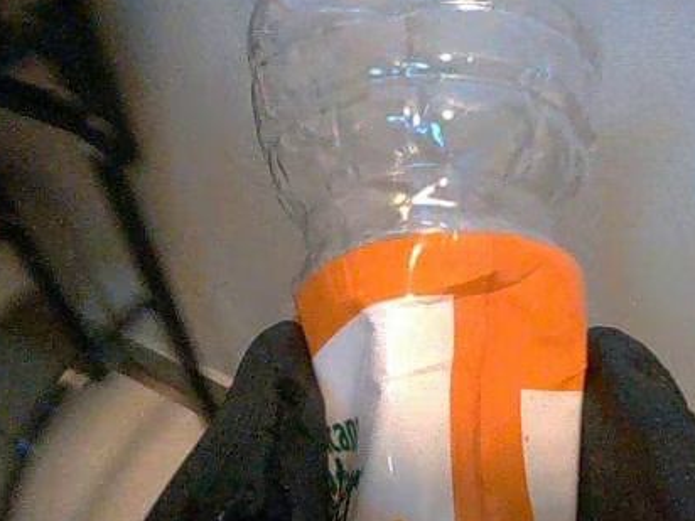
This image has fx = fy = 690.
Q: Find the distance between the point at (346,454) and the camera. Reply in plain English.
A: From the viewpoint of this photo, the point at (346,454) is 7 centimetres away.
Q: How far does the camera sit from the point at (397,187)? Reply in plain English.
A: The point at (397,187) appears at a camera distance of 9 centimetres.
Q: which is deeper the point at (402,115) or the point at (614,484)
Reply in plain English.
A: Comparing the point at (614,484) and the point at (402,115), the more distant object is the point at (402,115).
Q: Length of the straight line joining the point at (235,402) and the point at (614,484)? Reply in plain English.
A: The distance separating the point at (235,402) and the point at (614,484) is roughly 4 centimetres.
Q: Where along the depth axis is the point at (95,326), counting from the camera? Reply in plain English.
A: The distance from the camera to the point at (95,326) is 86 centimetres.
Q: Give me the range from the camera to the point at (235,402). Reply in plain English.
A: From the lens, the point at (235,402) is about 8 centimetres away.
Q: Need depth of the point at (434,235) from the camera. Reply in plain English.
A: Relative to the camera, the point at (434,235) sits at a depth of 8 centimetres.
